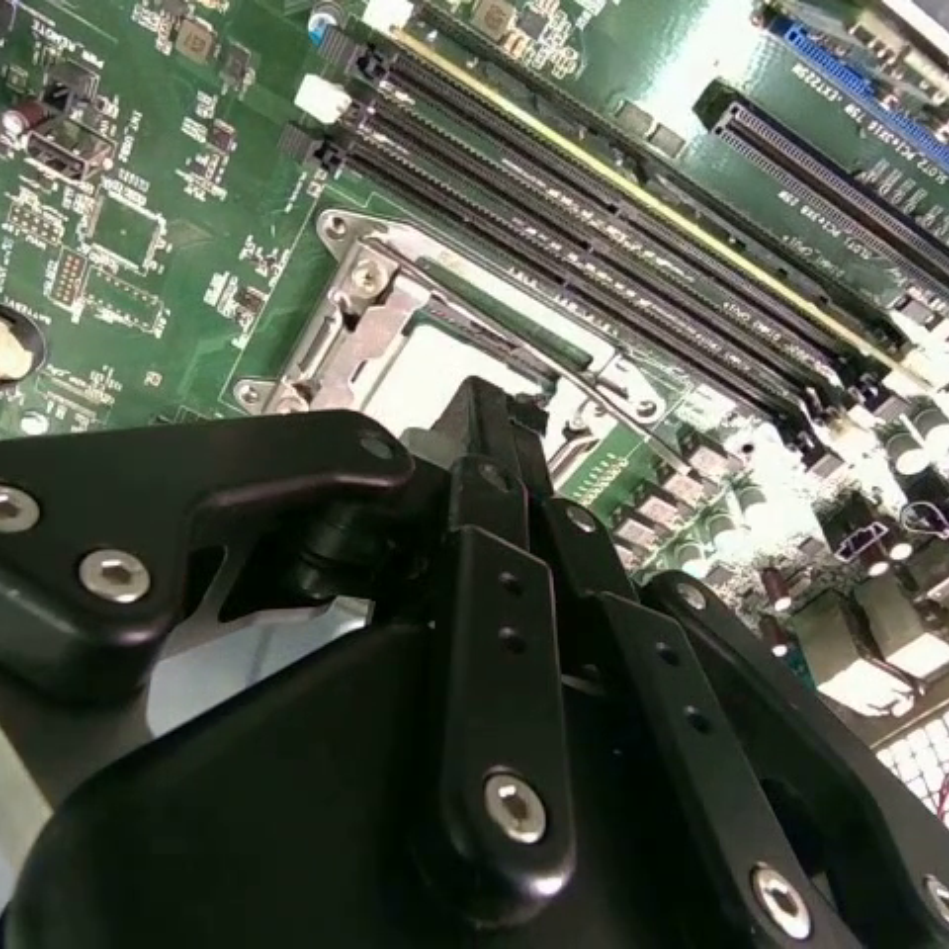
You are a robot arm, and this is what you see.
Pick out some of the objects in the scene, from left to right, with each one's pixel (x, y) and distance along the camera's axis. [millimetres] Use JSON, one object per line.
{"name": "black PCIe slot", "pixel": [392, 171], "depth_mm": 174}
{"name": "black PCIe slot", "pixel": [584, 248], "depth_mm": 182}
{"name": "black RAM slot", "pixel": [772, 323], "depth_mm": 188}
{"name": "black PCIe slot", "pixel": [843, 303], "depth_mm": 181}

